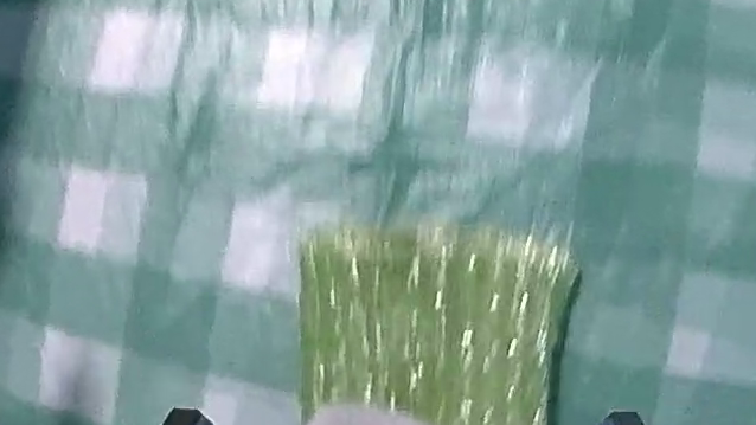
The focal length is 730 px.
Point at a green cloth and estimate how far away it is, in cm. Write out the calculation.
Pixel: (439, 324)
Edge pixels: (301, 393), (549, 412)
Size in the image = sqrt((549 - 301)^2 + (412 - 393)^2) = 249 px
Physical size: about 7.4 cm
Distance = focal length * physical size / size in the image = 730 * 7.4 / 249 = 21.7 cm
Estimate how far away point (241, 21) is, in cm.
23.8
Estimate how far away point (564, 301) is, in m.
0.209
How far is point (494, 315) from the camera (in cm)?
20.6
